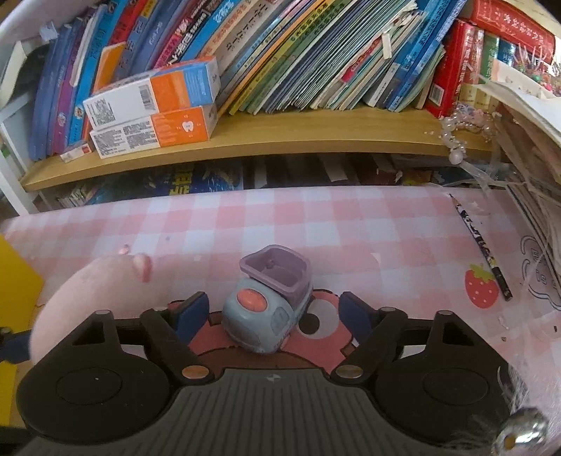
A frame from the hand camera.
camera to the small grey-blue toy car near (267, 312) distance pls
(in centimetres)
12.9 centimetres
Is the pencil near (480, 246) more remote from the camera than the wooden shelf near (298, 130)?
No
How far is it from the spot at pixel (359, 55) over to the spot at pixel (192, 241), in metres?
0.254 metres
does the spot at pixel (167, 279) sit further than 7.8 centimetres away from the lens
Yes
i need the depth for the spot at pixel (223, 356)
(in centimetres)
15.0 centimetres
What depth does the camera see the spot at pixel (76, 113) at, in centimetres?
25.9 centimetres
